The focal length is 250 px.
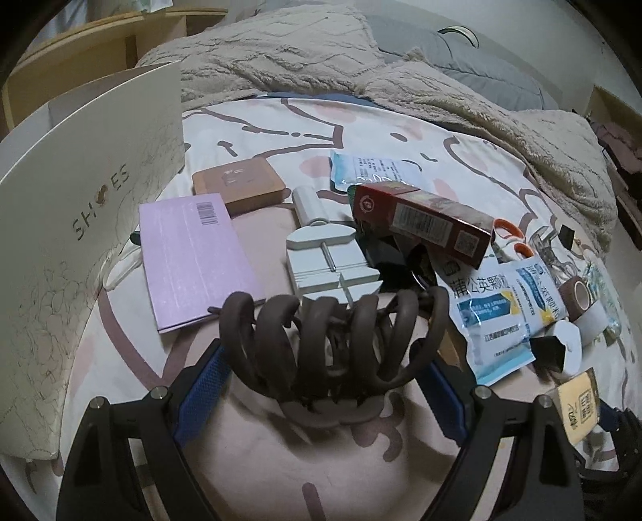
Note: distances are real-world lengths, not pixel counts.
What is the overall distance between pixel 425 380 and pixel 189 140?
332 mm

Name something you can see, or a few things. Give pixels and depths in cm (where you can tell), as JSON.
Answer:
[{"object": "purple box", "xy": [193, 257], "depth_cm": 13.3}, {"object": "white shoe box", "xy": [80, 225]}]

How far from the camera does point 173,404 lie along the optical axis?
0.208 feet

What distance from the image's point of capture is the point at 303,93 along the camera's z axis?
1.371ft

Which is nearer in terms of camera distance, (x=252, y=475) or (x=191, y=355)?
(x=252, y=475)

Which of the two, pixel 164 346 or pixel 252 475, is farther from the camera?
pixel 164 346

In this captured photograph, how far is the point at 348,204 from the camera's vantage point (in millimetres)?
199

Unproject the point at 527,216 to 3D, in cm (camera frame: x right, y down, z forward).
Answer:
(27.4, -7.7, 23.0)

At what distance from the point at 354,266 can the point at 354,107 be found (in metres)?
0.315

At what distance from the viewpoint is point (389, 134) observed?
0.974 feet

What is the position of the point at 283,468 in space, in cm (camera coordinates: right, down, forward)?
(-1.6, 8.9, 8.7)

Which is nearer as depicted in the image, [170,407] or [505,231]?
[170,407]

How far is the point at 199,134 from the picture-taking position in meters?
0.255

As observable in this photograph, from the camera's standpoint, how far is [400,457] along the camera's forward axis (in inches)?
3.66

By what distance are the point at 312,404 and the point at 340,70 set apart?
605 millimetres

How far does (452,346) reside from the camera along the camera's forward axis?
120 millimetres

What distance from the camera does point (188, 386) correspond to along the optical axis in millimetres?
72

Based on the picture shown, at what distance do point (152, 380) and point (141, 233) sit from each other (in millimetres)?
87
